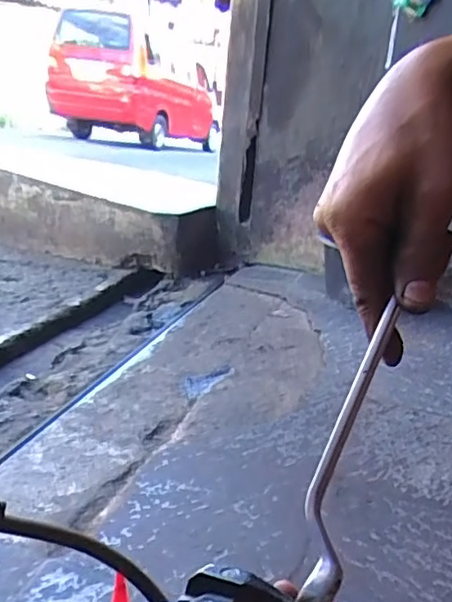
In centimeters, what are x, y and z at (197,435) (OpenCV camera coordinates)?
(-5.0, 23.5, 102.3)

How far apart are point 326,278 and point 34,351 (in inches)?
31.84

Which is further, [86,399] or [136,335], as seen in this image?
[136,335]

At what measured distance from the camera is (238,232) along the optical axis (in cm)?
194.2

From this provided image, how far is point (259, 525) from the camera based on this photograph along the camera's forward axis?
0.81 m

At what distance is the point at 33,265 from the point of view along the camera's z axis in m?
1.95

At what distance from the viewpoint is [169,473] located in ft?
2.96

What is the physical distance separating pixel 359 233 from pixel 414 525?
0.66 metres

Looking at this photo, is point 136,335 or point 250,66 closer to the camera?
point 136,335

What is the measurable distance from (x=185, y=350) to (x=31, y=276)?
2.301 ft

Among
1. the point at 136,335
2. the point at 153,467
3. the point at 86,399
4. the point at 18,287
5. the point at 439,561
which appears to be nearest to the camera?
the point at 439,561

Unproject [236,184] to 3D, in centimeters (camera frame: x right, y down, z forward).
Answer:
(3.7, -35.7, 190.2)

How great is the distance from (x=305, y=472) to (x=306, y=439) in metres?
0.10

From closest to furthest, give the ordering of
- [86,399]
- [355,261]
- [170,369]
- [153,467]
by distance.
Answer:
[355,261]
[153,467]
[86,399]
[170,369]

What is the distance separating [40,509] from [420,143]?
73.7 cm

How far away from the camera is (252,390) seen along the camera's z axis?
1.18 meters

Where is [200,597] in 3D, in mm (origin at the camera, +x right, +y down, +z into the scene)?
(-12, 139, 267)

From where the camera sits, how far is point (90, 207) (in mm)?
1913

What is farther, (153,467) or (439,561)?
(153,467)

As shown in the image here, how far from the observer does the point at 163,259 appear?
1847 millimetres

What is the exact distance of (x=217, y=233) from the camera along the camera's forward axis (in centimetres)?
192.9

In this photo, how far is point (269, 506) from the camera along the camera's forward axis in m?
0.84

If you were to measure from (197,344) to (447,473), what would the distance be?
65.0cm
